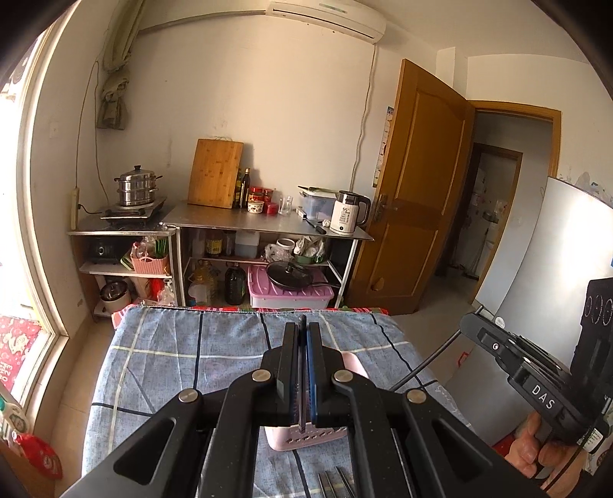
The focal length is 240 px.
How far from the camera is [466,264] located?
3209 mm

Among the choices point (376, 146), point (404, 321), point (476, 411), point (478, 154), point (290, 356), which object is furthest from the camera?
point (478, 154)

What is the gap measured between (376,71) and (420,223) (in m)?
1.233

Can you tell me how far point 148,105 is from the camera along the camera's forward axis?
3.316ft

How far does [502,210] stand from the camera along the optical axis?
2667 millimetres

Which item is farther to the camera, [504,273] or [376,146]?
[504,273]

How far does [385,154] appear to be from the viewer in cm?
127.3

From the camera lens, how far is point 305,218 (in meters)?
1.494

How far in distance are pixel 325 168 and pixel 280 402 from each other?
5.481ft

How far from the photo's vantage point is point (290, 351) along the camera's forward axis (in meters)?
0.094

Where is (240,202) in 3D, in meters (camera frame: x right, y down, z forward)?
(-0.412, -0.434, 1.467)

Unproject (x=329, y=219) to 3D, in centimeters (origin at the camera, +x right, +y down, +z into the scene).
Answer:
(15.6, -30.0, 141.9)

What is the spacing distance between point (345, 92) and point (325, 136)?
38.1 cm

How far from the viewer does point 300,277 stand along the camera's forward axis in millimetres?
1468

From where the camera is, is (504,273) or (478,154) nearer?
(504,273)

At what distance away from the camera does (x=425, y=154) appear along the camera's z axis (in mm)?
1289

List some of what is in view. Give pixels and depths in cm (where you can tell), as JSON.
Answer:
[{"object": "thin dark chopstick", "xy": [304, 387]}, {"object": "blue checked cloth", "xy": [172, 353], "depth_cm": 43.5}, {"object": "pink slotted basket", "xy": [307, 441], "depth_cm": 31.5}]

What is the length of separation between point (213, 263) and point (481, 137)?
134.83 inches
